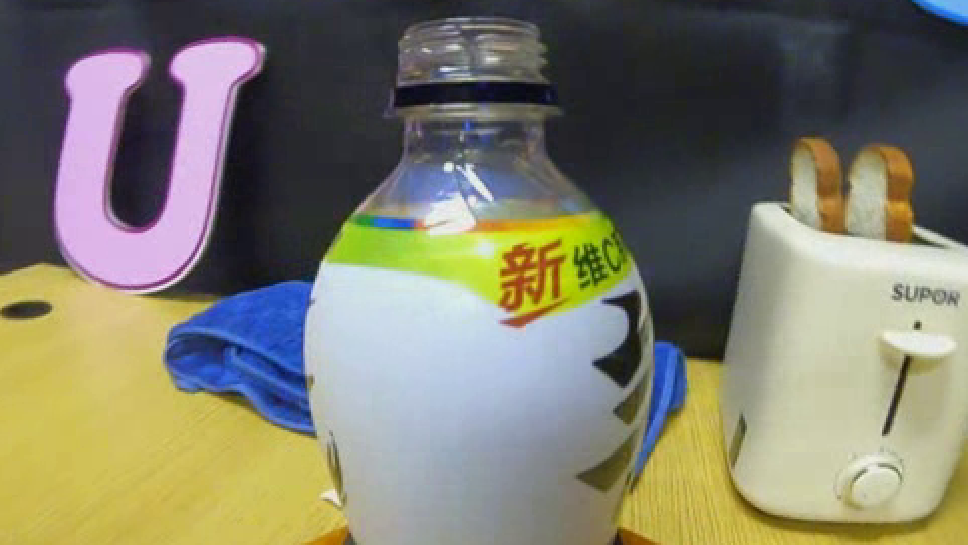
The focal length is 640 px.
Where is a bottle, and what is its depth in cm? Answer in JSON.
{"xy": [480, 326], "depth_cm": 8.7}
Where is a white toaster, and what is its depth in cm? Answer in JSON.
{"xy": [864, 330], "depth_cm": 27.7}
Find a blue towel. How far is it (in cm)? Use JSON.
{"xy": [239, 340], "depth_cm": 44.6}
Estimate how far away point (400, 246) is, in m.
0.092
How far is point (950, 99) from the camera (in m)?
0.455
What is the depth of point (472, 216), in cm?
9.4
